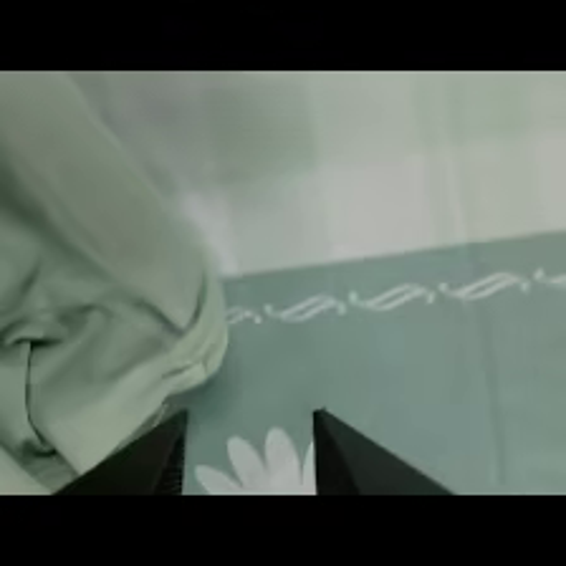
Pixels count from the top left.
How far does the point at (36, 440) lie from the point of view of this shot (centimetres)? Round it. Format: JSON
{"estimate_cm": 25}
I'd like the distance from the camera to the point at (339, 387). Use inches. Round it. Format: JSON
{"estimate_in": 10}
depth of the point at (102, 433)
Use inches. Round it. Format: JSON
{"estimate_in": 10}
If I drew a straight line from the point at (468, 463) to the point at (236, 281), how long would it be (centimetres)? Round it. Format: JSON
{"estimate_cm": 12}
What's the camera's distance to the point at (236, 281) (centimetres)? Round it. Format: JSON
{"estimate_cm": 25}
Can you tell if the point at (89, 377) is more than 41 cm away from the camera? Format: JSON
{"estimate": false}
